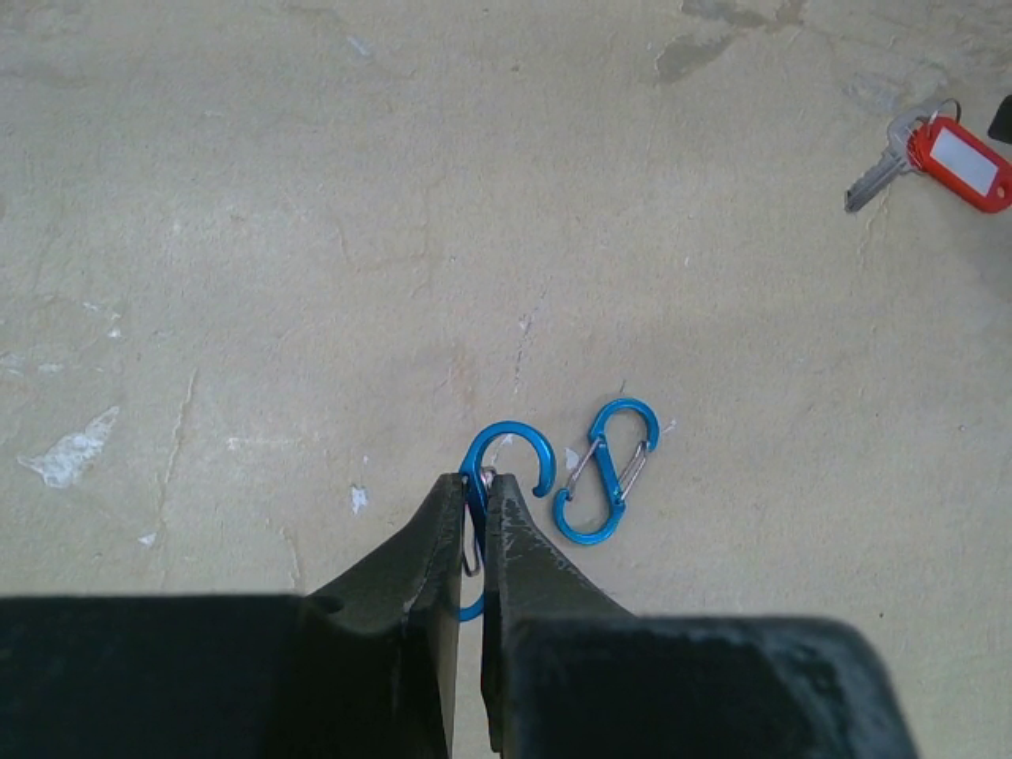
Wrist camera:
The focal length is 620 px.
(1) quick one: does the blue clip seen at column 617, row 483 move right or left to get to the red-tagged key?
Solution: Right
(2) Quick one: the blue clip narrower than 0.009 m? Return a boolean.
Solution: False
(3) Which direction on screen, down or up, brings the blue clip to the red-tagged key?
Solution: Up
